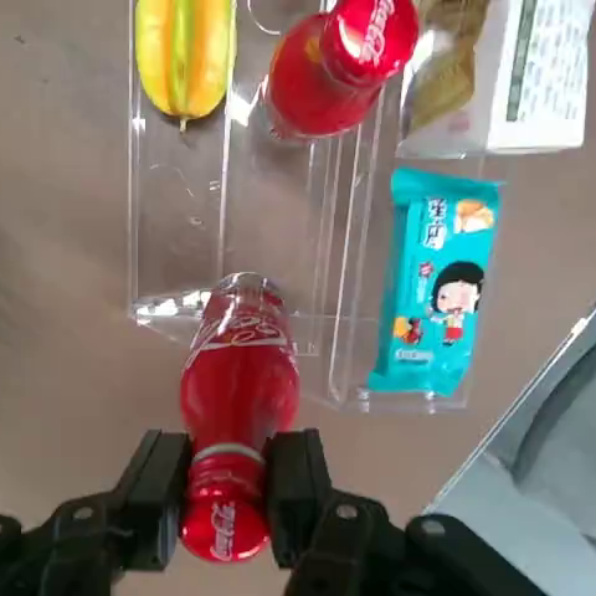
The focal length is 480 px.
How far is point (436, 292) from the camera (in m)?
0.249
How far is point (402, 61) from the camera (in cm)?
15.1
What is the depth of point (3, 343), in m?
0.426
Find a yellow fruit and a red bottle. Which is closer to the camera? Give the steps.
Yellow fruit: at (183, 36), depth ~ 31.4 cm
Red bottle: at (227, 520), depth ~ 11.5 cm
Depths: 11.5 < 31.4
Closer to the camera: red bottle
